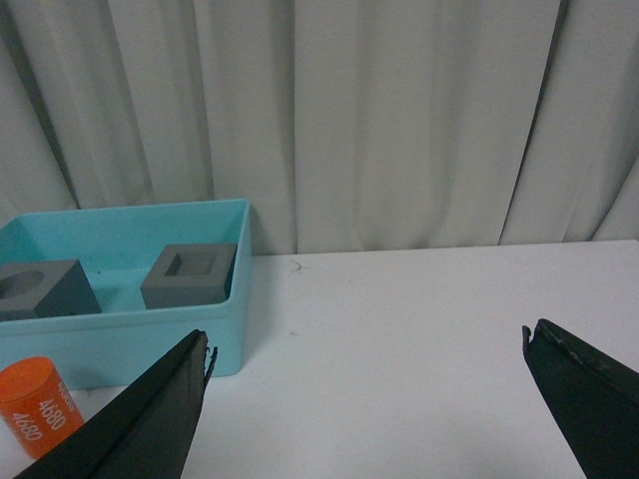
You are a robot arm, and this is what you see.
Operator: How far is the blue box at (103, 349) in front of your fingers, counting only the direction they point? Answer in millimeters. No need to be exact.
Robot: 199 millimetres
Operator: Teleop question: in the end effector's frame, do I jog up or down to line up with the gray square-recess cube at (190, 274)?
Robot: down
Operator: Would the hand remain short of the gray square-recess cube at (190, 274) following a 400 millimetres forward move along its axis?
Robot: no
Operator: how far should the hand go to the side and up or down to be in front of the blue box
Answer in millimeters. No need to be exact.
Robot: left 216 millimetres, then down 206 millimetres
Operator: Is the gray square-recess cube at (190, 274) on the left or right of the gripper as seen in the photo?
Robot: left
